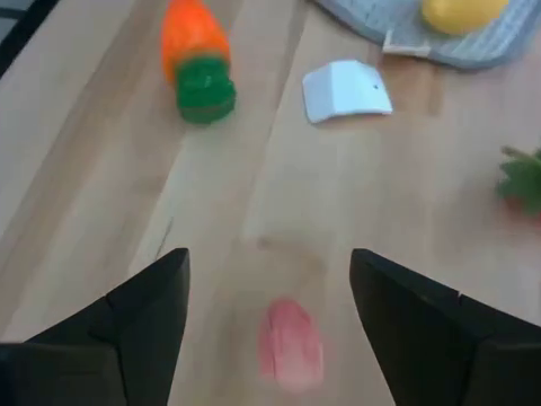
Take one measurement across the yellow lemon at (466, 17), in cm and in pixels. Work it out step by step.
True size ≈ 3.8 cm
Endpoints: (424, 17), (497, 17)
Size in the image = 497 - 424 = 73 px
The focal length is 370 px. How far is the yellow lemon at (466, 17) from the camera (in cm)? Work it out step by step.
Distance = focal length × true size / size in the image = 370 × 3.8 / 73 = 19.3 cm
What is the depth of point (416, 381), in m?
0.077
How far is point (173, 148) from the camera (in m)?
0.204
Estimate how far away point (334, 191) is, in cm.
18.3
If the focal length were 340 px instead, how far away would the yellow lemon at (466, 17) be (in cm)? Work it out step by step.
Distance = focal length × true size / size in the image = 340 × 3.8 / 73 = 17.7 cm
